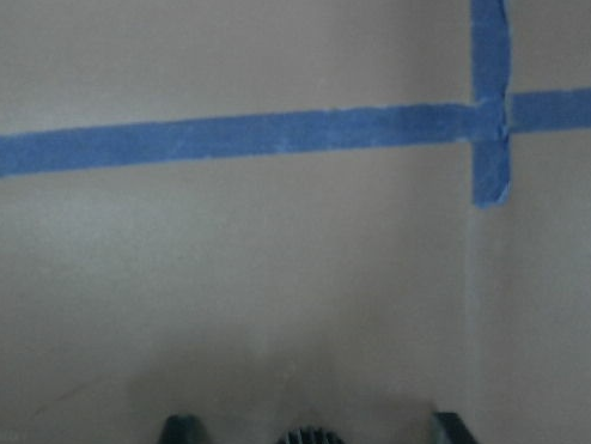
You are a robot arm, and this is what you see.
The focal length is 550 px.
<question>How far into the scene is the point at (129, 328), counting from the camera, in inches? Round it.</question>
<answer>Approx. 6in</answer>
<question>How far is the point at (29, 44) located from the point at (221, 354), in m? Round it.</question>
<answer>Approx. 0.09m</answer>
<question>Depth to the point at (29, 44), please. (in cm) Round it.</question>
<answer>Approx. 13cm</answer>
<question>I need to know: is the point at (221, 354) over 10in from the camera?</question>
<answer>Nope</answer>
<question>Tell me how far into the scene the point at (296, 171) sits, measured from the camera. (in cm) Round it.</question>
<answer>Approx. 14cm</answer>
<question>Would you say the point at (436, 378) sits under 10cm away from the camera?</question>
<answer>Nope</answer>
